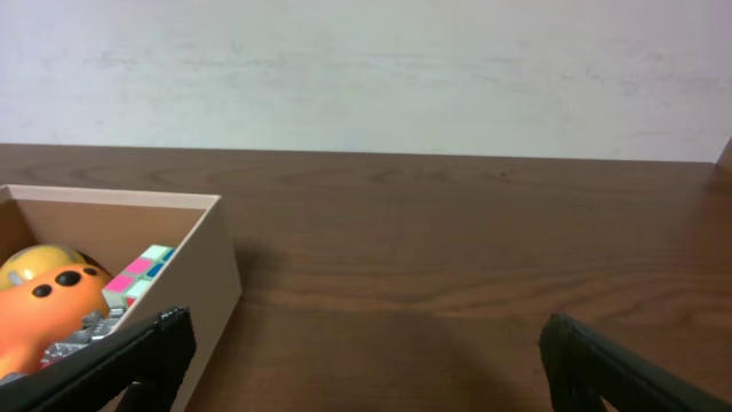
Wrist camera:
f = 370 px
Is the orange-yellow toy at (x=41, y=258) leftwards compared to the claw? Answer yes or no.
Yes

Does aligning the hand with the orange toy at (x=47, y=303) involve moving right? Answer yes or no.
No

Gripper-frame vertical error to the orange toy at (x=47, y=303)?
Down by 89 mm

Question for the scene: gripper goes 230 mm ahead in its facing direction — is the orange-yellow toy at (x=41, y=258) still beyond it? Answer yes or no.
No

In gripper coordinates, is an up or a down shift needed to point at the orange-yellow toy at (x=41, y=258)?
Down

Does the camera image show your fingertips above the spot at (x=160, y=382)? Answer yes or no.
Yes

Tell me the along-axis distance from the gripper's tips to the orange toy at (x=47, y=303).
120 mm

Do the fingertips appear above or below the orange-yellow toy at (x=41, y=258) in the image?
Below

